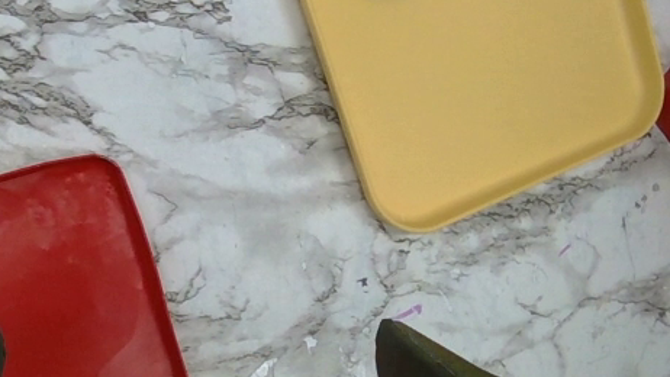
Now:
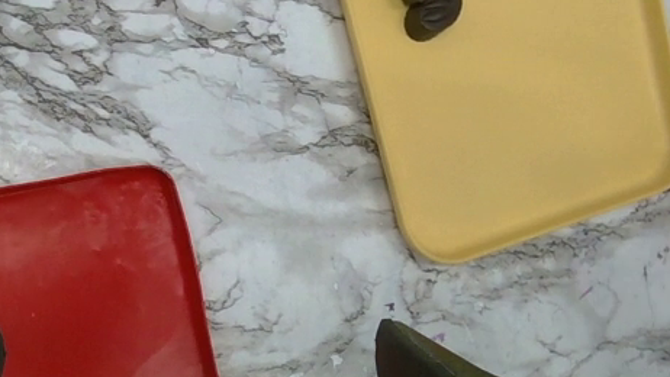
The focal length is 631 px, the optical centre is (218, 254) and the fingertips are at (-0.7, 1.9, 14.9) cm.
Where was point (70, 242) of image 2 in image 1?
[15, 244]
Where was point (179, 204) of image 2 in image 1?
[129, 193]
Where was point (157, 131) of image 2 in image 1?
[99, 116]
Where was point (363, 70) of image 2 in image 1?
[316, 33]
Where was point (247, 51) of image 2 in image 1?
[190, 22]
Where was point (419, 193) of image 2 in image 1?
[385, 160]
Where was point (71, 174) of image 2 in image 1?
[10, 171]
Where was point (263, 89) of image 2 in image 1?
[210, 62]
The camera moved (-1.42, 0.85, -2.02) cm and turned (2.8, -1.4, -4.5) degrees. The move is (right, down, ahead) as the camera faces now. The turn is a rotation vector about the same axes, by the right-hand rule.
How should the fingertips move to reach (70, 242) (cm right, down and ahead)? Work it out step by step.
Match in image 1: (15, 244)
Lens distortion: small
With the camera's turn undone = (15, 244) rotated by (-2.8, 1.4, 4.5) degrees = (32, 260)
Disparity in x = 32 − 70 = -38 px
Pixels from centre = 32 − 218 = -186 px
Depth = (focal length × move right − pixels from centre × move ahead) / disparity = (631 × (-1.42) − (-186) × (-2.02)) / (-38) = (-896.02 − 375.72) / (-38) = -1271.74 / (-38) = 33.5 cm
Right of the camera = (x − centre x) × depth / focal length = (70 − 218) × 33.5 / 631 = -7.9 cm
Down from the camera = (y − centre y) × depth / focal length = (242 − 254) × 33.5 / 631 = -0.6 cm
From the fingertips = (right, down, depth) − fingertips = (-7.9, -0.6, 33.5) − (-0.7, 1.9, 14.9) = (-7.2, -2.5, 18.6) cm
Would closing now pinch that exact spot? no
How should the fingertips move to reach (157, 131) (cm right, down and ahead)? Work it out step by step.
Match in image 1: (99, 116)
Lens distortion: small
With the camera's turn undone = (99, 116) rotated by (-2.8, 1.4, 4.5) degrees = (126, 140)
Disparity in x = 126 − 157 = -31 px
Pixels from centre = 126 − 218 = -92 px
Depth = (focal length × move right − pixels from centre × move ahead) / disparity = (631 × (-1.42) − (-92) × (-2.02)) / (-31) = (-896.02 − 185.84) / (-31) = -1081.86 / (-31) = 34.9 cm
Right of the camera = (x − centre x) × depth / focal length = (157 − 218) × 34.9 / 631 = -3.4 cm
Down from the camera = (y − centre y) × depth / focal length = (131 − 254) × 34.9 / 631 = -6.8 cm
From the fingertips = (right, down, depth) − fingertips = (-3.4, -6.8, 34.9) − (-0.7, 1.9, 14.9) = (-2.7, -8.7, 20.0) cm
Would closing now pinch that exact spot? no
